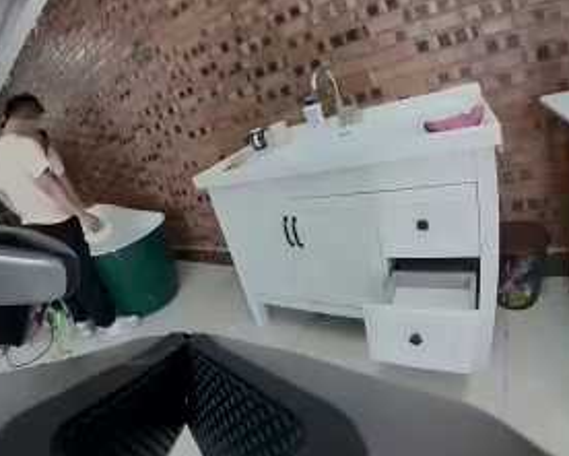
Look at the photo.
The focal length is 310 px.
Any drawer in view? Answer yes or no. Yes
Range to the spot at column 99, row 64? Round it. It's about 212 cm away.
